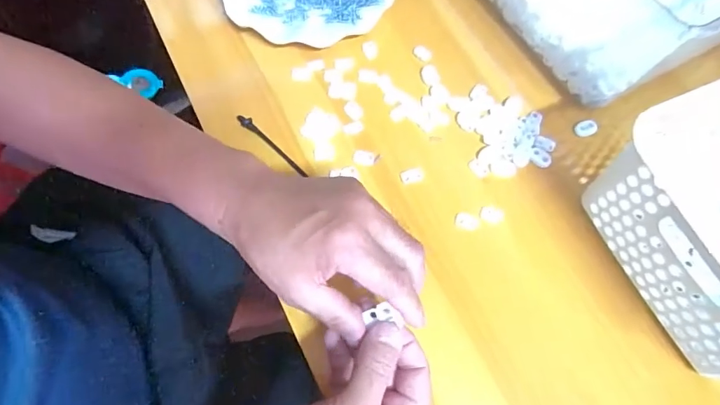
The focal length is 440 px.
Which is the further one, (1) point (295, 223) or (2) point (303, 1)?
(2) point (303, 1)

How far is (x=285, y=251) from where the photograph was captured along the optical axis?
0.850ft

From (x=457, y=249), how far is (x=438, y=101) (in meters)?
0.151

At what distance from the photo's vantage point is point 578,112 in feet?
1.444

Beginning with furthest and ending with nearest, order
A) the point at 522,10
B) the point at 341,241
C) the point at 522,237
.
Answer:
the point at 522,10 > the point at 522,237 > the point at 341,241

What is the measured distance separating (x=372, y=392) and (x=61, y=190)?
38.6 centimetres

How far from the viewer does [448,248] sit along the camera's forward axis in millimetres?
379

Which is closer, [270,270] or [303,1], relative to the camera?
[270,270]

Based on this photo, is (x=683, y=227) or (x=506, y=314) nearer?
(x=683, y=227)

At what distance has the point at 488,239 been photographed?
37.9 centimetres

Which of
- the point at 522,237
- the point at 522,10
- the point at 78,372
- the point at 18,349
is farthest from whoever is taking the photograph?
the point at 522,10

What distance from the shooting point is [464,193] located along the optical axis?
395 mm

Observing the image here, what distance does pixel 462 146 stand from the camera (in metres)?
0.417

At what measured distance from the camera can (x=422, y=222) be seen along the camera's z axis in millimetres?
389

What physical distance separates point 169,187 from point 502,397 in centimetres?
29.8

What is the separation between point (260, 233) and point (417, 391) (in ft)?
0.469

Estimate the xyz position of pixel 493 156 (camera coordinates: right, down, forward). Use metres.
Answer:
(0.126, -0.043, 0.412)

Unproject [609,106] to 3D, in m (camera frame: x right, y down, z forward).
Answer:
(0.252, -0.097, 0.441)

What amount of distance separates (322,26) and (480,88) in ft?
0.583

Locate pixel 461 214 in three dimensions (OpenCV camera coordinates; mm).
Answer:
(91, 10, 387)

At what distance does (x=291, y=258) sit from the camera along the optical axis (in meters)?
0.260

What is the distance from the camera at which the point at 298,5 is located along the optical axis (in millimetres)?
469

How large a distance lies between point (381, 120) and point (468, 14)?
0.207 meters
